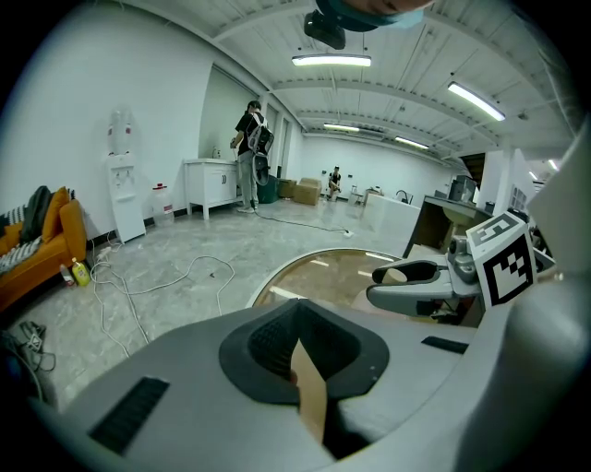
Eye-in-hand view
1. Now find how far the surface at (227, 192) is from the surface at (352, 239). Answer in feet.
6.4 feet
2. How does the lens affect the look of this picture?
It is a wide fisheye view that bends straight lines and leaves the corners dark.
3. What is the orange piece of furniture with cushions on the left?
It is a sofa.
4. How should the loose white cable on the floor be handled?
Coil it gently without yanking it.
5. The surface at (176, 191) and the surface at (391, 220): which of them is farther from the lens?
the surface at (391, 220)
